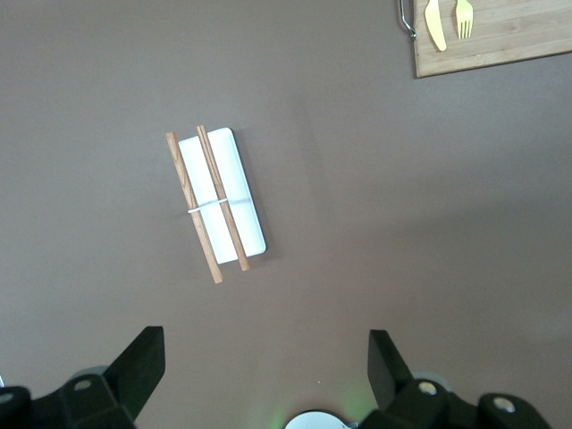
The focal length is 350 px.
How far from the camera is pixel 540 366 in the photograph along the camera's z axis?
67.4 cm

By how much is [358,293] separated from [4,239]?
2.352ft

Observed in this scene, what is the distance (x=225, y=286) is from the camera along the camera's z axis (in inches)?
26.89

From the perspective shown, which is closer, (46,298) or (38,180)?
(38,180)

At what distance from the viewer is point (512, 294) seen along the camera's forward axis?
652 millimetres

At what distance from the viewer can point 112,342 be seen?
718 millimetres

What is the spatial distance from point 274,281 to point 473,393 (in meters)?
0.46

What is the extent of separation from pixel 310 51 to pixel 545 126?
42.9cm

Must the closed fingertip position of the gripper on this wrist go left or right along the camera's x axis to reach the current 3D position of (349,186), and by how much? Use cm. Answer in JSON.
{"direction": "right", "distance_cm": 12.2}

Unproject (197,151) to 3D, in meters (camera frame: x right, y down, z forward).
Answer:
(-0.165, -0.122, 0.629)

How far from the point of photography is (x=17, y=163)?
2.175 ft

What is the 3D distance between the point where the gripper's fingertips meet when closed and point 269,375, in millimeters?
608

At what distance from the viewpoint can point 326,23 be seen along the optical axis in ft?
1.94

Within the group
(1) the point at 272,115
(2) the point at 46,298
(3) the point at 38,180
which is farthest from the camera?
(2) the point at 46,298

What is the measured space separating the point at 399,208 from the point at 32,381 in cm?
85.0

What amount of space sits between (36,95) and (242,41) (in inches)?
15.71

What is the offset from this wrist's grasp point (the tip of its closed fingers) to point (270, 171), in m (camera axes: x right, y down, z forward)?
(-0.024, -0.149, 0.475)

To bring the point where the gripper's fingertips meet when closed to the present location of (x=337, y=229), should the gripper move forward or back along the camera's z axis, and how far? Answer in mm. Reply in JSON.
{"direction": "forward", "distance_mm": 486}

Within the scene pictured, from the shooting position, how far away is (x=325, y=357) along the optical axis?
2.286ft

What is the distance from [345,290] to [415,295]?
13.4cm

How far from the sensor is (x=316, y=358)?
27.50 inches

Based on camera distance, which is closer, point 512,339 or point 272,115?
point 272,115

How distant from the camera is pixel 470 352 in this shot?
0.68 meters

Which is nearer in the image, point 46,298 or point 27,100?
point 27,100

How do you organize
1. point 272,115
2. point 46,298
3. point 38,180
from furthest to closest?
point 46,298 > point 38,180 > point 272,115

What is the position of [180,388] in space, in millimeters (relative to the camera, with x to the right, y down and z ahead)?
(-230, 360, 728)

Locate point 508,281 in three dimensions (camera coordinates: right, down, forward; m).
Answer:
(0.416, 0.120, 0.648)
